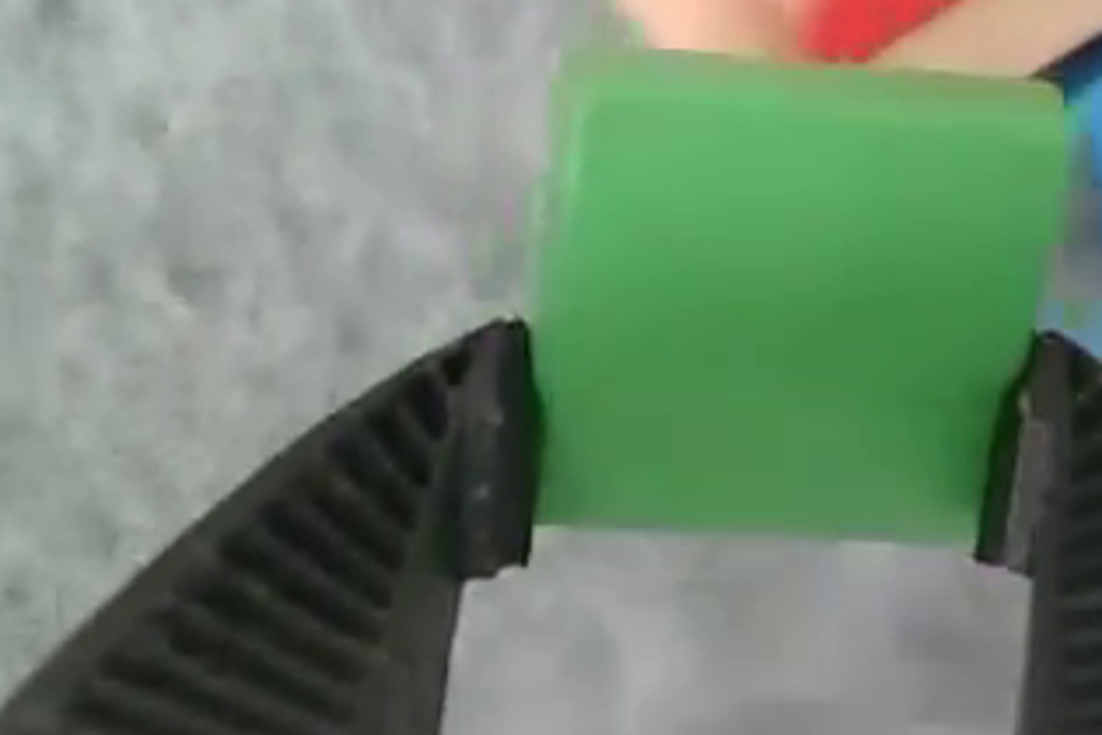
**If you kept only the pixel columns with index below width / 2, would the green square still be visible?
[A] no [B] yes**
A

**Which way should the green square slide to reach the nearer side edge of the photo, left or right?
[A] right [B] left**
A

